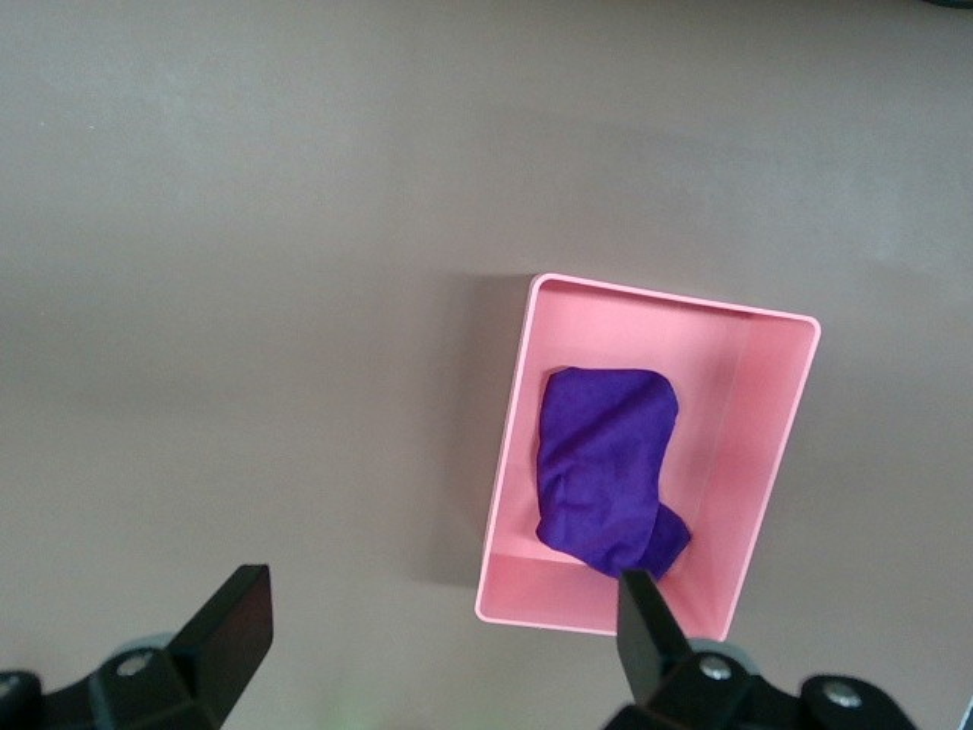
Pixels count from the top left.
(1) Is the pink bin at [735, 361]'s pixel x-coordinate greater than half the image width?
Solution: yes
(2) Which side should I shove the pink bin at [735, 361] from, left or right, so it slides out of the frame across the closer side edge?
Solution: left
